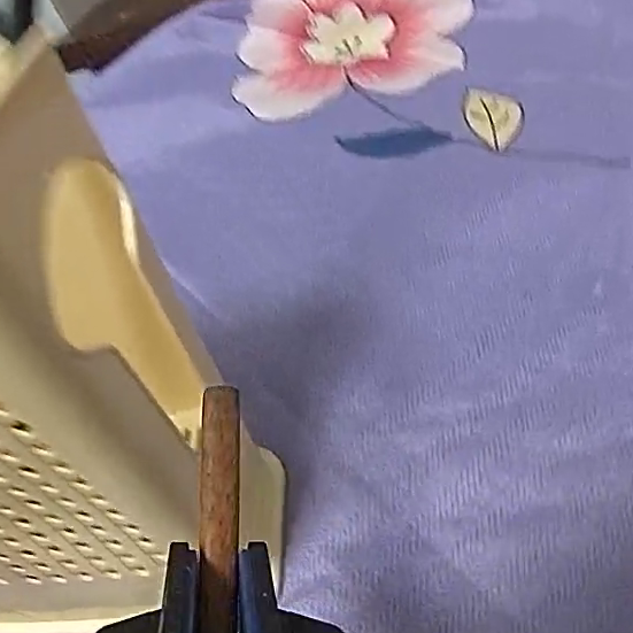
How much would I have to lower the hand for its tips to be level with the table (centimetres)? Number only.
7.1

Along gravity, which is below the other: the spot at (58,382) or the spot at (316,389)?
spot at (316,389)

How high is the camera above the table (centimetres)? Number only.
17.9

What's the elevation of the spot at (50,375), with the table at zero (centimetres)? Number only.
11.1

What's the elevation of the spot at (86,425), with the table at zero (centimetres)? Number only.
9.6

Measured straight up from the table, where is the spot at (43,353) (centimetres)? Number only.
11.6

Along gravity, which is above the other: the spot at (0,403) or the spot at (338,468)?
spot at (0,403)

